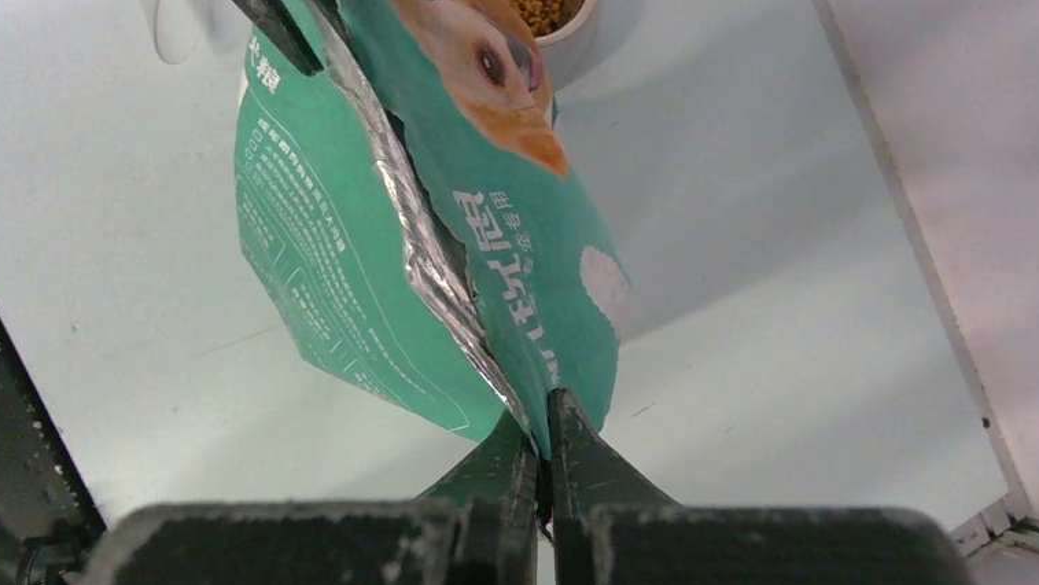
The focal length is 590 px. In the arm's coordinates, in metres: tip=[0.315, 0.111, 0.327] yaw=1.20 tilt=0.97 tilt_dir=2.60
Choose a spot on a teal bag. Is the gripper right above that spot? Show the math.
Teal bag: at (434, 73)
Going straight down, the gripper lands at: (453, 377)
Offset right in the image ≈ -0.027 m
Offset up in the image ≈ 0.085 m
Image right, in the arm's axes = (cos(yaw), sin(yaw)) = (cos(1.20), sin(1.20)) = (0.362, 0.932)
Image up, in the arm's axes = (-sin(yaw), cos(yaw)) = (-0.932, 0.362)
Move = offset right * image right + offset up * image up = -0.027 * (0.362, 0.932) + 0.085 * (-0.932, 0.362) = (-0.089, 0.006) m
New position = tip + move = (0.315, 0.111) + (-0.089, 0.006) = (0.226, 0.117) m
Length of the move = sqrt((-0.089)^2 + 0.006^2) = 0.089 m
Lined up (within 0.02 m)? 0.089 >= 0.02, so no
